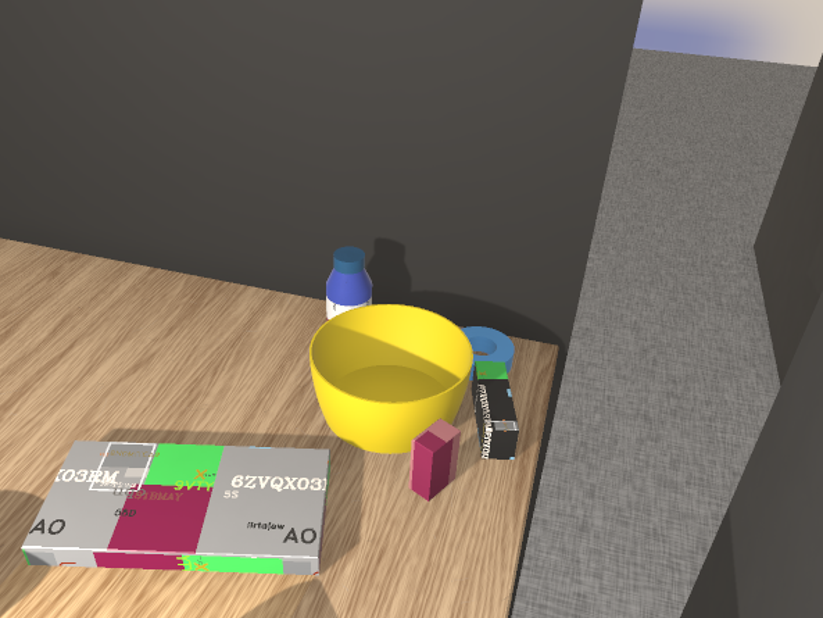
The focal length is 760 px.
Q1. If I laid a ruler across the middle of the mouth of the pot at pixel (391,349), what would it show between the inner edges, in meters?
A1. Around 0.141 m

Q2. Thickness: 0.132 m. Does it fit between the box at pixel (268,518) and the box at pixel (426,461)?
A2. No

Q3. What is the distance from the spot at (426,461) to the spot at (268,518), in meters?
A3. Around 0.129 m

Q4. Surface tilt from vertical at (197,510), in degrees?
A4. Around 90°

